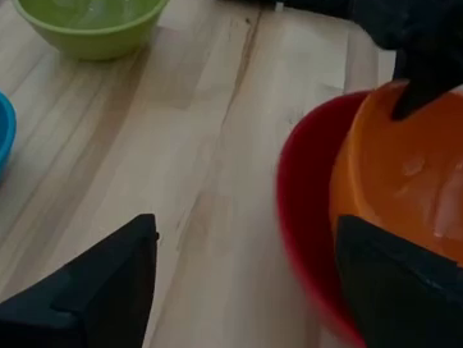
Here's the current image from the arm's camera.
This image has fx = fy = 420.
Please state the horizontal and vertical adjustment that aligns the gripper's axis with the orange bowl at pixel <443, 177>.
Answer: Move the gripper 19.8 cm to the right and 8.4 cm down.
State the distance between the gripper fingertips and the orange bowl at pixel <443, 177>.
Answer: I'd put it at 33.3 cm.
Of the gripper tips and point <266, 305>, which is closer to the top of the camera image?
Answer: The gripper tips are closer to the top edge than point <266, 305>.
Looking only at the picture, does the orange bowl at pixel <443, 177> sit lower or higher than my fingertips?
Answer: The orange bowl at pixel <443, 177> is higher in the picture.
